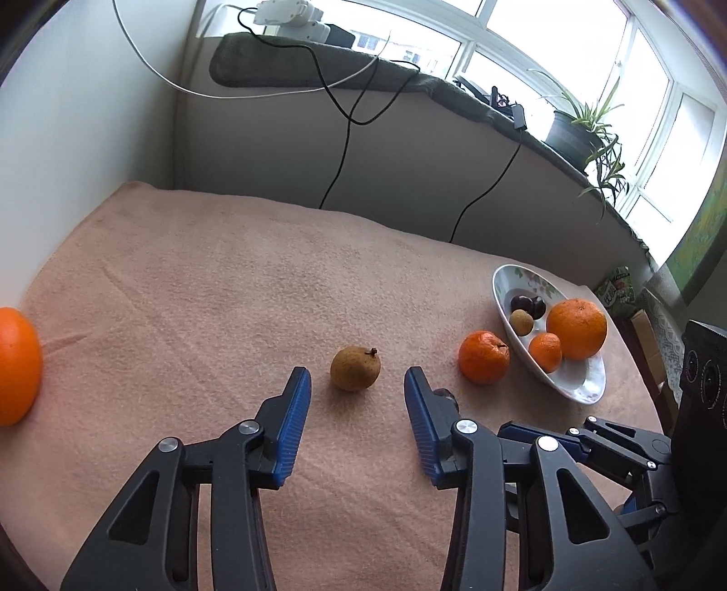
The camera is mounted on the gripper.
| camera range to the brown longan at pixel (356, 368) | 15.2 centimeters. |
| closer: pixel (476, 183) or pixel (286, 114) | Pixel (286, 114). |
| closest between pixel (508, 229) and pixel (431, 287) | Pixel (431, 287). |
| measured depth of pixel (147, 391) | 11.8 centimeters. |
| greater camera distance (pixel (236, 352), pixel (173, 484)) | Pixel (236, 352). |
